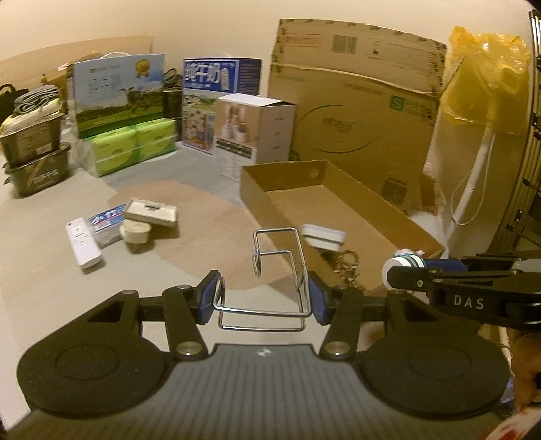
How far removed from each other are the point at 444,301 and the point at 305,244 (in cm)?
20.1

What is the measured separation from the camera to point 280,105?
0.501m

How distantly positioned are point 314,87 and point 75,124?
599 millimetres

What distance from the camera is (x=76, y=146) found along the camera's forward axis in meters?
0.536

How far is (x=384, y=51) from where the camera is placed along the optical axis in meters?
0.388

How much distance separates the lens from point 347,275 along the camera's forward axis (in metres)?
0.335

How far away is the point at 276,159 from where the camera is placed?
1.876 feet

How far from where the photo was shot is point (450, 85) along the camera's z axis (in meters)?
0.610

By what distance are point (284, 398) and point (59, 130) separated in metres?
0.715

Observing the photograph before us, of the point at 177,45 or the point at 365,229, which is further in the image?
the point at 177,45

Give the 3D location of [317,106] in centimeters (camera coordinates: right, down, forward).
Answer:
(12.0, -24.1, 52.1)

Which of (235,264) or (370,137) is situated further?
(370,137)

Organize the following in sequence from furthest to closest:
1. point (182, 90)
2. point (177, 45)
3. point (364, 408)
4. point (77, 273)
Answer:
point (177, 45)
point (182, 90)
point (77, 273)
point (364, 408)

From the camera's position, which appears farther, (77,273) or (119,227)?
(119,227)

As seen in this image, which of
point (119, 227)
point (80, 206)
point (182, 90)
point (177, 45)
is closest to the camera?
point (119, 227)

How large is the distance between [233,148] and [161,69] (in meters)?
0.358

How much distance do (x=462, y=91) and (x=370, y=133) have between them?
0.510 metres

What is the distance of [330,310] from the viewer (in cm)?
9.9

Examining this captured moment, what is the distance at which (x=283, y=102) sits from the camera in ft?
1.652

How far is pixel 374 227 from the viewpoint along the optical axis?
1.512ft

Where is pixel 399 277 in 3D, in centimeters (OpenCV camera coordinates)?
(10.6, 4.9, 17.4)

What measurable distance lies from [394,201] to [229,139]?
1.280 feet

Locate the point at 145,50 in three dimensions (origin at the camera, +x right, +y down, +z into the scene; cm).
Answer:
(-90.7, -125.0, 147.9)
